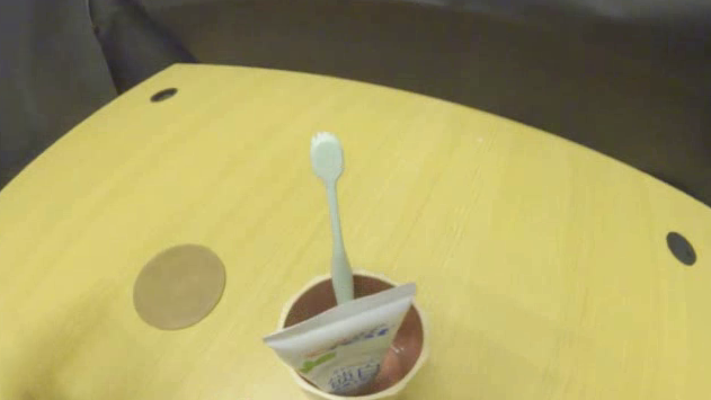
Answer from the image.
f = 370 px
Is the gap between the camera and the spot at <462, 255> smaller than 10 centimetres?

no

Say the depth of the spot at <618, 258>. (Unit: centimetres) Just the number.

30.9

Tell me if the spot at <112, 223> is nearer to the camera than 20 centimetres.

no

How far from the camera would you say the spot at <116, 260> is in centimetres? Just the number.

31.8

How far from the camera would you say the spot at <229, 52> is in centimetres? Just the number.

64.1

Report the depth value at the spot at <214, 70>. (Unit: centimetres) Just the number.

67.0

